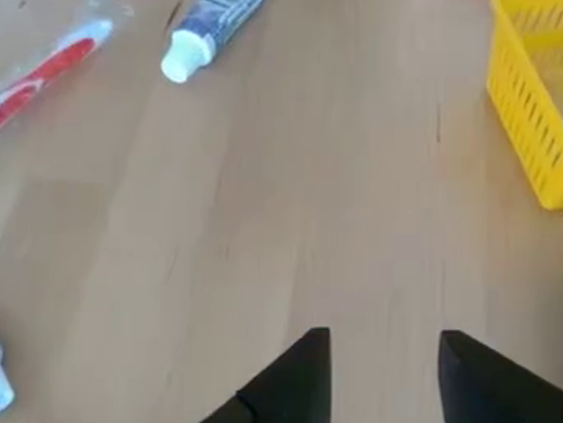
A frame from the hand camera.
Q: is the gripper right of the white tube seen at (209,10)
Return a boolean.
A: True
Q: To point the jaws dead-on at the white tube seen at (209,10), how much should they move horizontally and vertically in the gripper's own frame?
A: Left 8.5 centimeters / up 8.6 centimeters.
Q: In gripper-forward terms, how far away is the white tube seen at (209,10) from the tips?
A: Approx. 23.5 centimeters.
